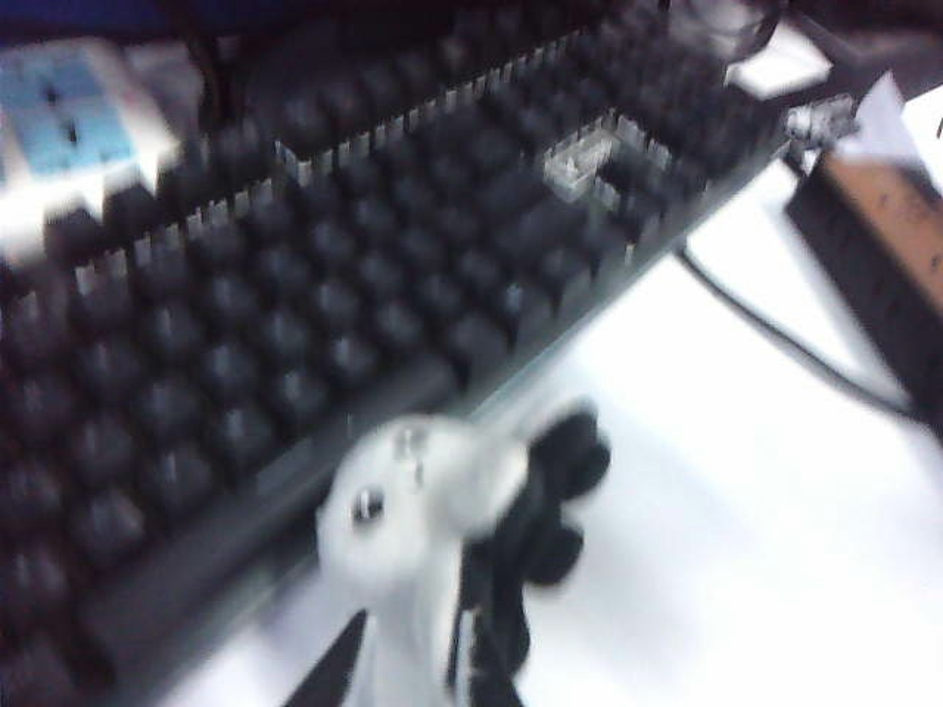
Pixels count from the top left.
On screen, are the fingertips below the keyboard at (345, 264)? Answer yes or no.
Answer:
yes
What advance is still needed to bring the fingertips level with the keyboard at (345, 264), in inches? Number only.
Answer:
6
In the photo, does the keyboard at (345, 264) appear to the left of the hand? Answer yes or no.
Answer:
yes
